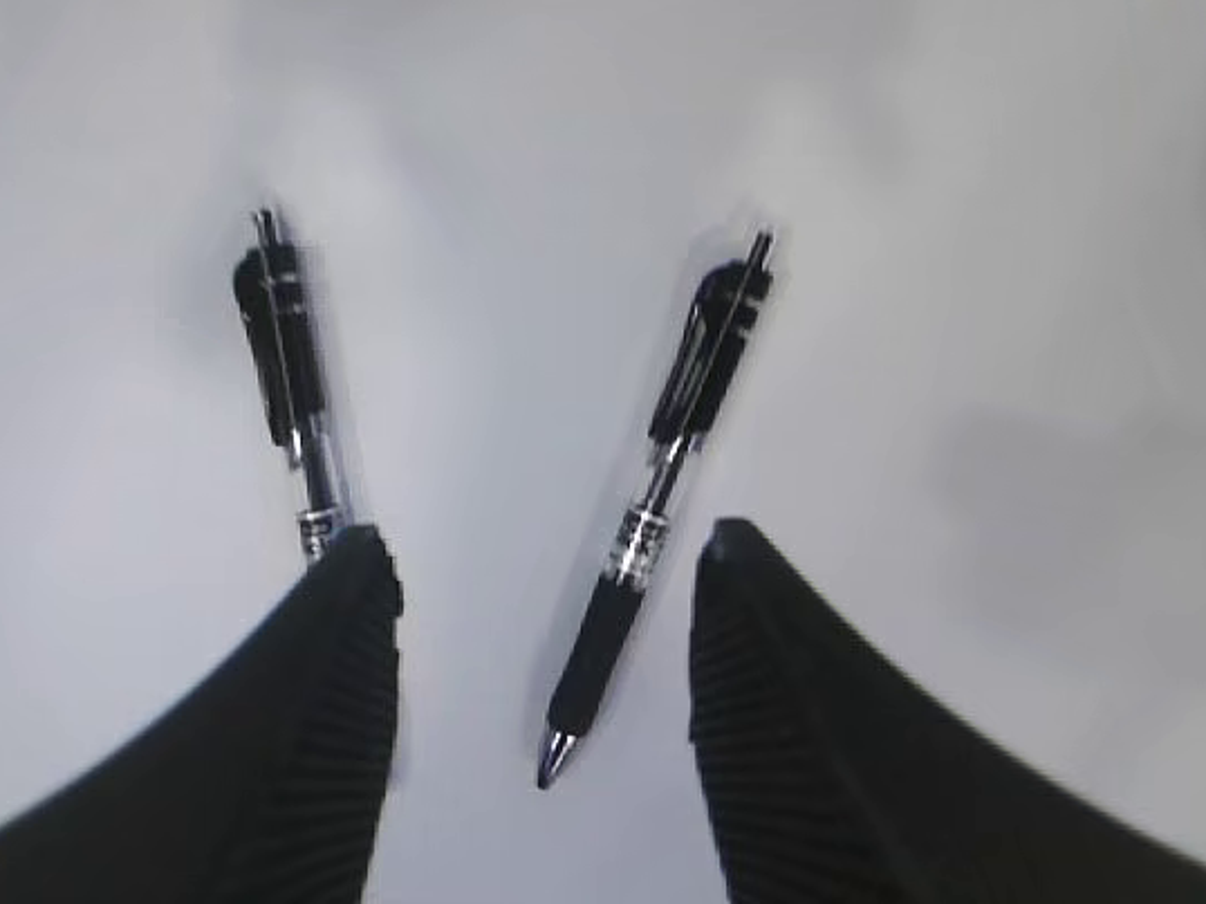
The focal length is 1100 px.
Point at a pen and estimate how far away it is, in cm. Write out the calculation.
Position in the image: (272, 299)
Edges: (261, 392), (322, 378)
Size in the image = sqrt((322 - 261)^2 + (392 - 378)^2) = 63 px
Real size ≈ 1.5 cm
Depth = focal length * real size / size in the image = 1100 * 1.5 / 63 = 26.2 cm
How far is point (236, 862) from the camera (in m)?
0.062
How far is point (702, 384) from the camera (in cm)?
26.5
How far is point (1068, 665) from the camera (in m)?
0.274
